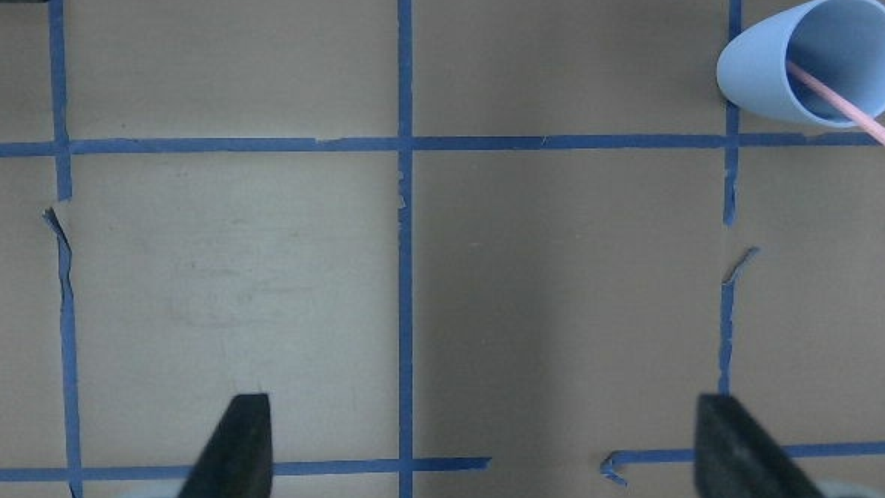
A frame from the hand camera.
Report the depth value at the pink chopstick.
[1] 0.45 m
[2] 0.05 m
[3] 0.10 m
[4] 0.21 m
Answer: [1]
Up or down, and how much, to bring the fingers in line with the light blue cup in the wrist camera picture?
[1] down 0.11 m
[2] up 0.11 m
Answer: [2]
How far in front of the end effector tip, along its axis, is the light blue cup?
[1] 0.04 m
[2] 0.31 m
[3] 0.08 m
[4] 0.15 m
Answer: [2]
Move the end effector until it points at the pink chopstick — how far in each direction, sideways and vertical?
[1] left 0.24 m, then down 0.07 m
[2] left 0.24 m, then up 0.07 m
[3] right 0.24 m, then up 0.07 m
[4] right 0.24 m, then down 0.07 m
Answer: [3]
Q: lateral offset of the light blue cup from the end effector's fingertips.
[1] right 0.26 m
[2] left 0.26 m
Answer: [1]
